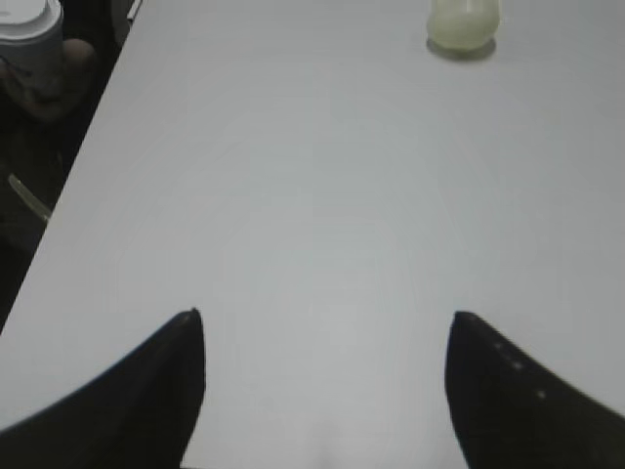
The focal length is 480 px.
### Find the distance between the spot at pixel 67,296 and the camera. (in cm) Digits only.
36.5

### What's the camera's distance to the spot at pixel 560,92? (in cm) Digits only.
40.6

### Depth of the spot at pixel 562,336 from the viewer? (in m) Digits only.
0.311

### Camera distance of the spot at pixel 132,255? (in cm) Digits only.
37.7

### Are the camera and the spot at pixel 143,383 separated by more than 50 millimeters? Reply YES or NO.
YES.

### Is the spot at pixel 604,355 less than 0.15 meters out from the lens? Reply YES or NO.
NO.

